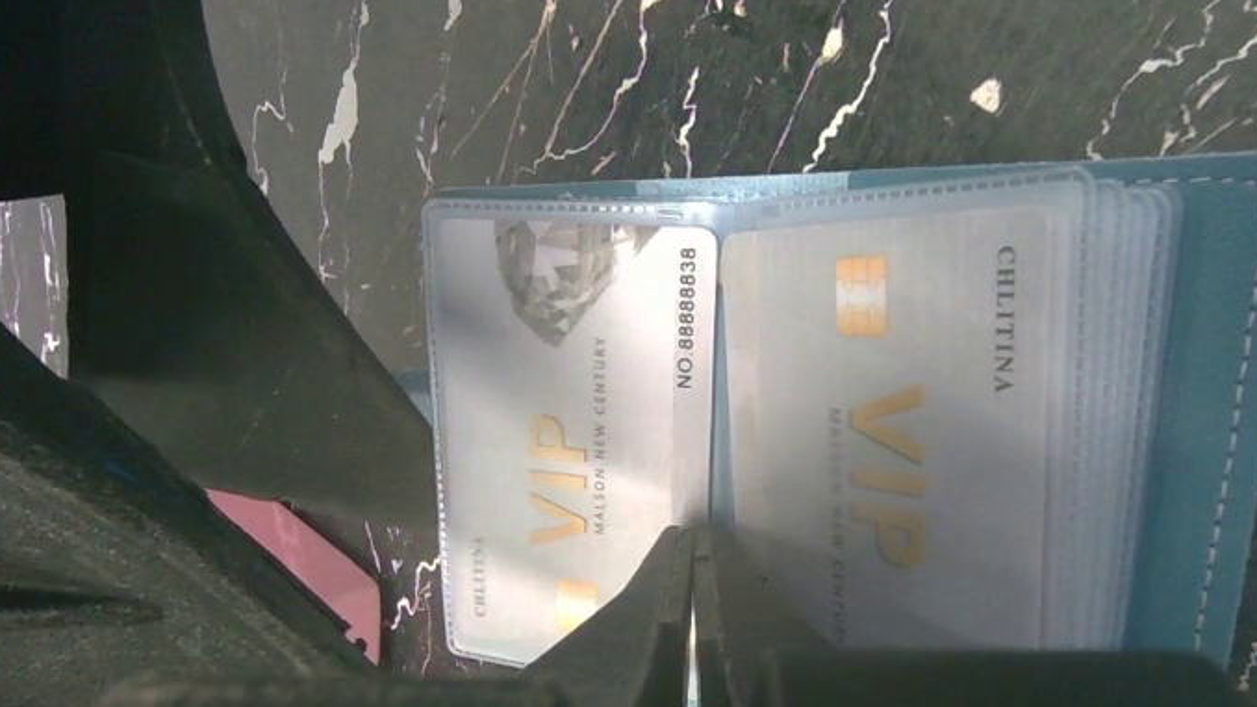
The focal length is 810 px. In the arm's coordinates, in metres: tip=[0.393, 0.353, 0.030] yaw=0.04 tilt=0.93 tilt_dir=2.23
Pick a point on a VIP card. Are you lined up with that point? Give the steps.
VIP card: pixel (568, 299)
Spot straight below the gripper: (661, 532)
Offset right in the picture ≈ -0.014 m
Offset up in the picture ≈ 0.043 m
Picture right, in the arm's axes = (cos(yaw), sin(yaw)) = (cos(0.04), sin(0.04)) = (0.999, 0.040)
Picture up, in the arm's axes = (-sin(yaw), cos(yaw)) = (-0.040, 0.999)
Move = offset right × picture right + offset up × picture up = -0.014 × (0.999, 0.040) + 0.043 × (-0.040, 0.999) = (-0.016, 0.042) m
New position = tip + move = (0.393, 0.353) + (-0.016, 0.042) = (0.377, 0.395) m
Distance to move = √((-0.016)² + 0.042²) = 0.045 m
Lined up (within 0.02 m)? 0.045 ≥ 0.02, so no
